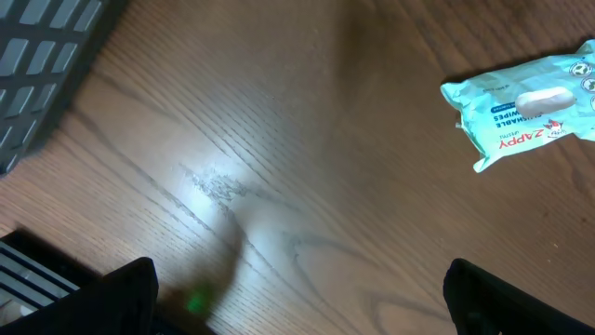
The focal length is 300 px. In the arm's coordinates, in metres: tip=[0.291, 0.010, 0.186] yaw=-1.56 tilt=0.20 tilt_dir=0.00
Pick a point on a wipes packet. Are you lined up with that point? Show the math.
Wipes packet: pixel (525, 103)
Going straight down, the gripper lands at: (298, 151)
Error right in the picture: about 0.182 m
Error up in the picture: about 0.048 m
Picture right, in the arm's axes = (cos(yaw), sin(yaw)) = (cos(-1.56), sin(-1.56)) = (0.011, -1.000)
Picture up, in the arm's axes = (-sin(yaw), cos(yaw)) = (1.000, 0.011)
Move = error right * picture right + error up * picture up = 0.182 * (0.011, -1.000) + 0.048 * (1.000, 0.011) = (0.050, -0.181) m
Goal = tip + move = (0.291, 0.010) + (0.050, -0.181) = (0.341, -0.171) m
Distance to move = sqrt(0.050^2 + (-0.181)^2) = 0.188 m
Lined up (within 0.02 m)? 0.188 >= 0.02, so no
